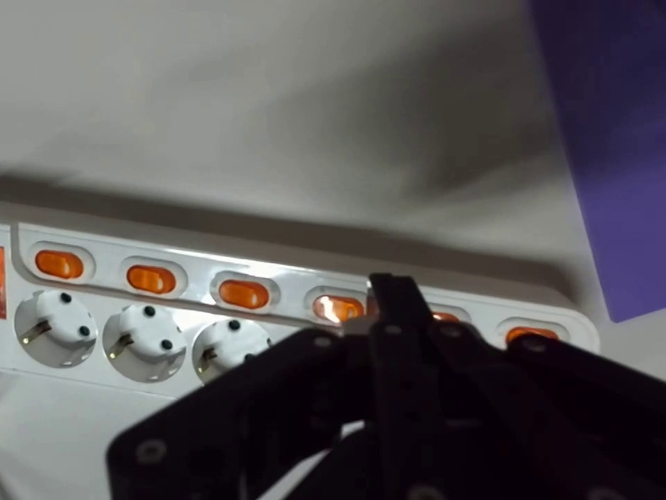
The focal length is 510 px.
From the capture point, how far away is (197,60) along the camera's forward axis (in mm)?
231

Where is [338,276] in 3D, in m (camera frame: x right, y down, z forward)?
(0.002, 0.012, 0.220)

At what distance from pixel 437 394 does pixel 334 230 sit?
0.158m

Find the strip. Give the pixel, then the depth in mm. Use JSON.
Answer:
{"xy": [197, 283], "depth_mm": 223}

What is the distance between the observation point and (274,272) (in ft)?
0.723

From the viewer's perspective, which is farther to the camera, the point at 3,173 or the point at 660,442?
the point at 3,173

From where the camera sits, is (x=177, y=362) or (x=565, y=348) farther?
(x=177, y=362)

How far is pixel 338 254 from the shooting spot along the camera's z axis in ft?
0.809

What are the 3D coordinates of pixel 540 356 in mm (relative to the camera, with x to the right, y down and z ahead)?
(47, 24, 119)

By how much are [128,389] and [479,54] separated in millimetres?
220

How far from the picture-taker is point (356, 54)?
22.9 cm

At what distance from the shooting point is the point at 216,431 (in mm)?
89

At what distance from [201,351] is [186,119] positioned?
0.111 metres

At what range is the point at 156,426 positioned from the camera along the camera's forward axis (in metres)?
0.089

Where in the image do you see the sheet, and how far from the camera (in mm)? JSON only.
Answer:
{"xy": [663, 208], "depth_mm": 243}

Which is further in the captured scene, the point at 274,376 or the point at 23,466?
the point at 23,466

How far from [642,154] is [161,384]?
0.794 feet

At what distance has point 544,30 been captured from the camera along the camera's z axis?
22.4cm

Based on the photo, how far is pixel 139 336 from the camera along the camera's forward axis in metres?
0.245
